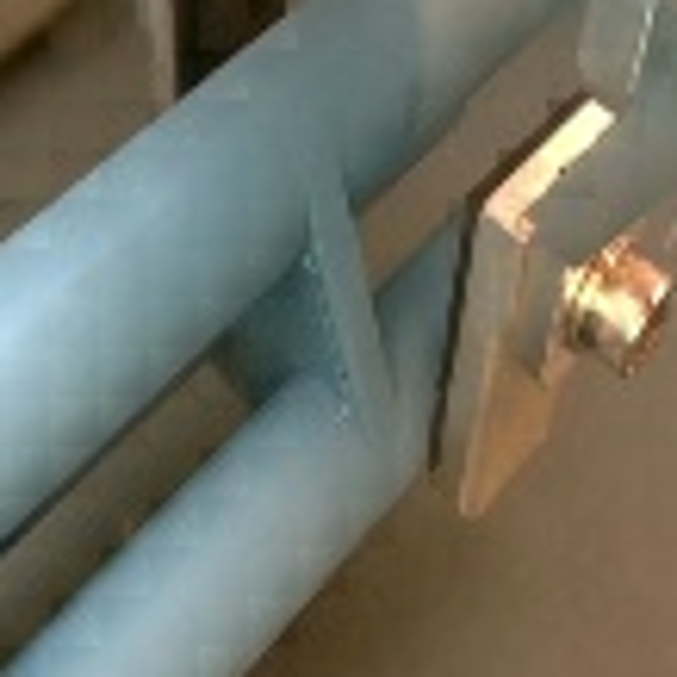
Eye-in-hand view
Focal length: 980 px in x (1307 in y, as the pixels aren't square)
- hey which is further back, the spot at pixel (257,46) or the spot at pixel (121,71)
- the spot at pixel (121,71)
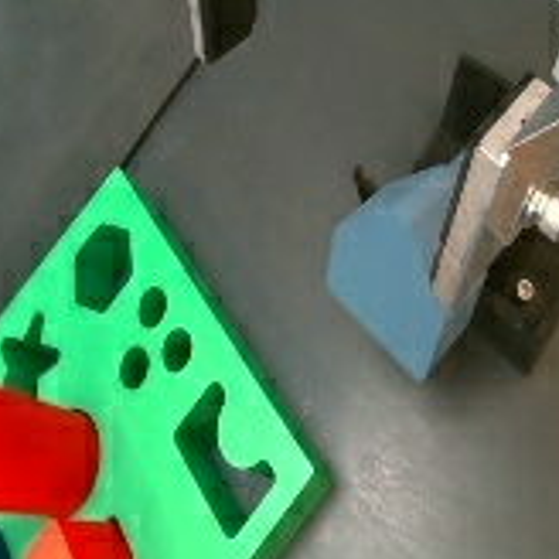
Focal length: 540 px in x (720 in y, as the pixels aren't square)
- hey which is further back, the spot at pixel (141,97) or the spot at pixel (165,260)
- the spot at pixel (141,97)
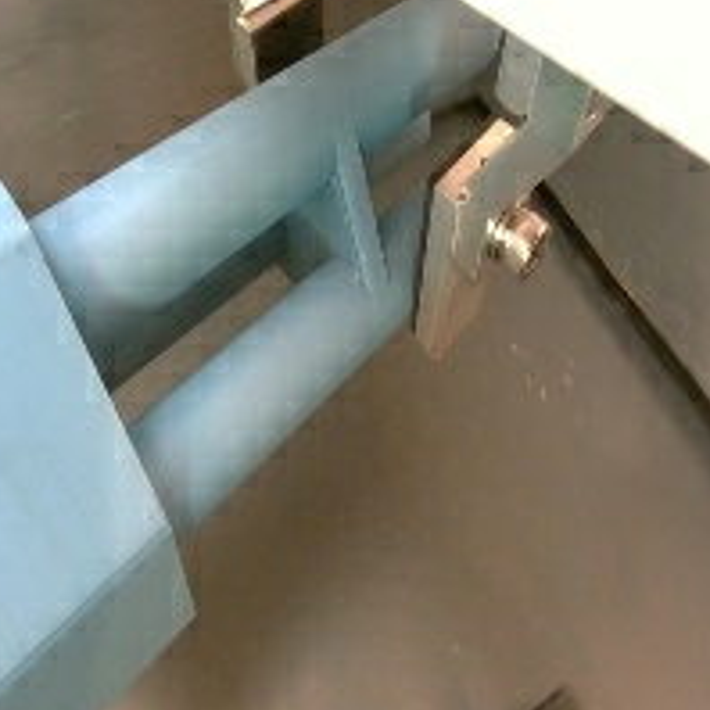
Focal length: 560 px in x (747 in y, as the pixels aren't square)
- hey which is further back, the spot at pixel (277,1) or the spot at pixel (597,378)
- the spot at pixel (597,378)
